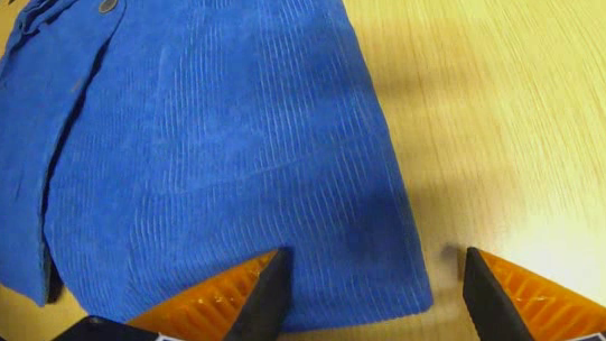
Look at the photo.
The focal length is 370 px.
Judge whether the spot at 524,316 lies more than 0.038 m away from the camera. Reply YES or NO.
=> YES.
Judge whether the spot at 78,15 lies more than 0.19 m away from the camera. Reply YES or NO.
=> YES.
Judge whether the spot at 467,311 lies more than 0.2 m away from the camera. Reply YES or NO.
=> NO.
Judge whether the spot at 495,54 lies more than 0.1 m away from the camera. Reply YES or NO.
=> YES.
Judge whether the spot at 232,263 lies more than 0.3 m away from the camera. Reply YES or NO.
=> NO.
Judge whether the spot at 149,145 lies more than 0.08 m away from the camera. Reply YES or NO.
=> YES.
